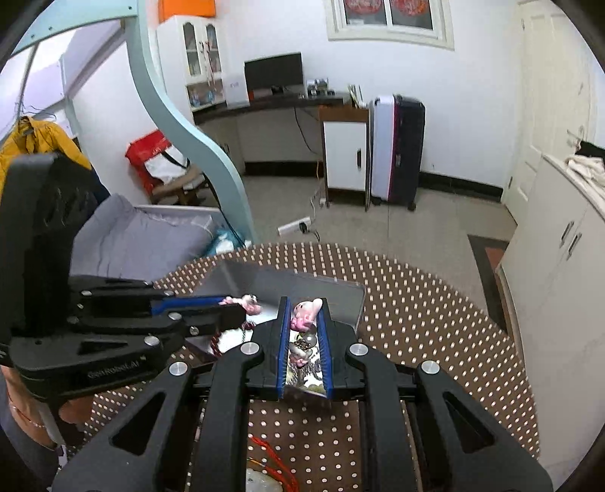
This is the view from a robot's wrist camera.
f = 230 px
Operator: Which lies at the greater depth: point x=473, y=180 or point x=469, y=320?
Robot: point x=473, y=180
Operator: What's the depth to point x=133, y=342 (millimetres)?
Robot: roughly 75 mm
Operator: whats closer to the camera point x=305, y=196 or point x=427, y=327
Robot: point x=427, y=327
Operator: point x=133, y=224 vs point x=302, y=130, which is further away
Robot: point x=302, y=130
